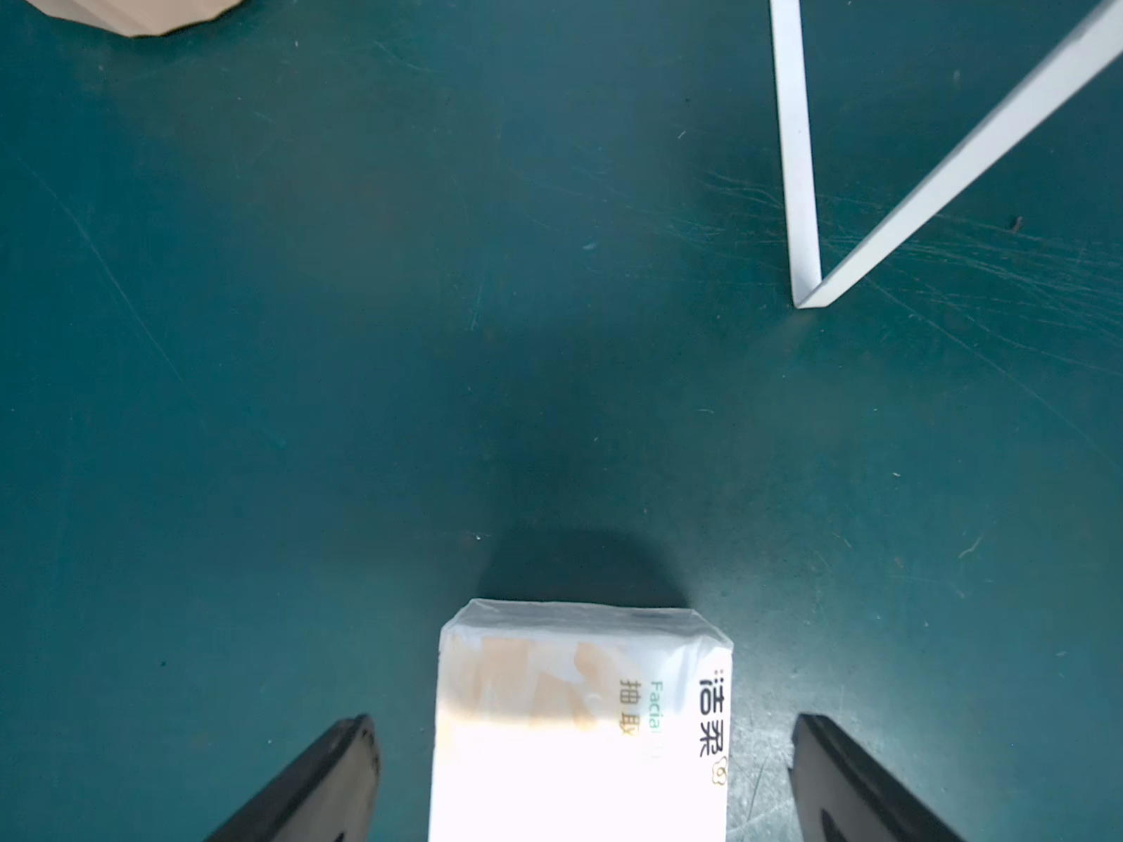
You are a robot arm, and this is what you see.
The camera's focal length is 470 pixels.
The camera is 7.4 inches above the tabletop.
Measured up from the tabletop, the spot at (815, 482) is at 0.0 inches.
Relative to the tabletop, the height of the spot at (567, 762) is 2.0 inches.
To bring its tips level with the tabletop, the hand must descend 3.5 inches.
